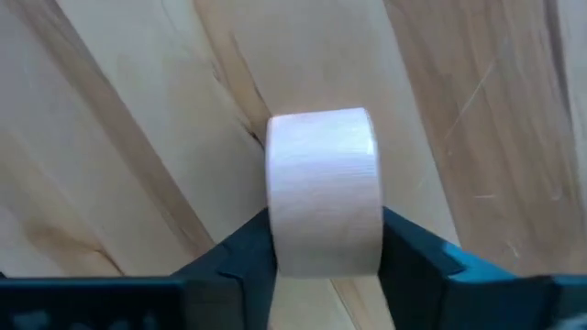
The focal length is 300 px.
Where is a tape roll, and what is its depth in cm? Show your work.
Pixel: (323, 166)
Opposite edges: (317, 111), (332, 277)
Span in pixels = sqrt((332 - 317)**2 + (277 - 111)**2) = 167 px
Actual span ~ 5.2 cm
Depth = focal length * actual span / span in pixels = 300 * 5.2 / 167 = 9.3 cm
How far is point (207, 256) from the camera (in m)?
0.068
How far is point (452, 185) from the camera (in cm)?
10.9
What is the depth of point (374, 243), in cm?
8.6
